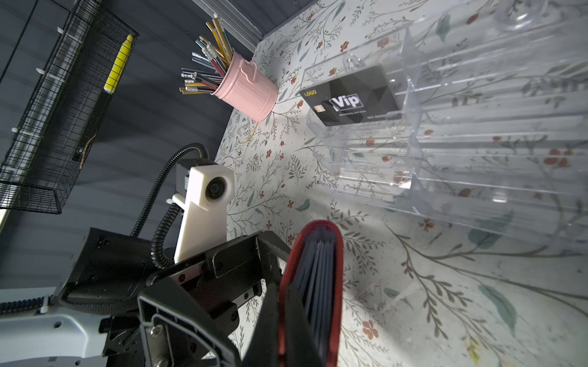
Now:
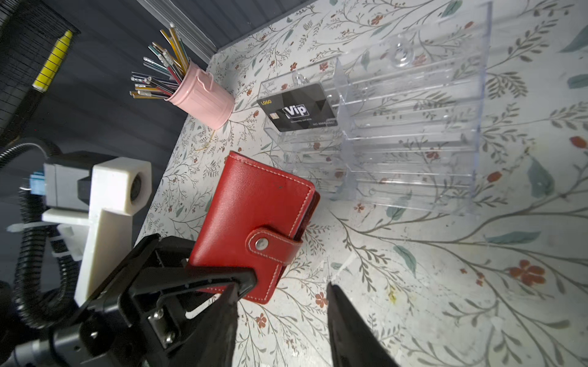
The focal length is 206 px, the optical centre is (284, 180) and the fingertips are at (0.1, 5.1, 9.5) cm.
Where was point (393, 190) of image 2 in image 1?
[482, 206]
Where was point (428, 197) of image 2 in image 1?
[544, 224]
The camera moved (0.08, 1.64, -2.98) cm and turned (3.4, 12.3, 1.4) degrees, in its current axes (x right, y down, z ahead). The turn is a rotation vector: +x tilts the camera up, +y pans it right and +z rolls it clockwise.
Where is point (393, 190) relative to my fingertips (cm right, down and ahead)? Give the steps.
Match in image 1: (482, 206)
Lens distortion: small
With the camera's turn undone = (482, 206) rotated by (-3.4, -12.3, -1.4) degrees = (412, 210)
Parallax in y = 210 − 190 = 20 px
Pixels from centre = 210 − 180 = 30 px
Depth = (focal length × move down − pixels from centre × move ahead) / parallax = (206 × 1.64 − 30 × (-2.98)) / 20 = (337.84 − (-89.4)) / 20 = 427.24 / 20 = 21.4 cm
Right of the camera ≈ 11.4 cm
Down from the camera ≈ 0.9 cm
From the fingertips = (right, down, depth) − fingertips = (11.4, 0.9, 21.4) − (0.1, 5.1, 9.5) = (11.3, -4.2, 11.9) cm
Between the fingers? no
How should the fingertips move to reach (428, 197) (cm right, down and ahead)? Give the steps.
Match in image 1: (544, 224)
Lens distortion: small
With the camera's turn undone = (544, 224) rotated by (-3.4, -12.3, -1.4) degrees = (456, 222)
Parallax in x = 456 − 428 = 28 px
Pixels from centre = 456 − 284 = 172 px
Depth = (focal length × move right − pixels from centre × move ahead) / parallax = (206 × 0.08 − 172 × (-2.98)) / 28 = (16.48 − (-512.56)) / 28 = 529.04 / 28 = 18.9 cm
Right of the camera = (x − centre x) × depth / focal length = (428 − 284) × 18.9 / 206 = 13.2 cm
Down from the camera = (y − centre y) × depth / focal length = (197 − 180) × 18.9 / 206 = 1.6 cm
From the fingertips = (right, down, depth) − fingertips = (13.2, 1.6, 18.9) − (0.1, 5.1, 9.5) = (13.1, -3.5, 9.4) cm
Between the fingers? no
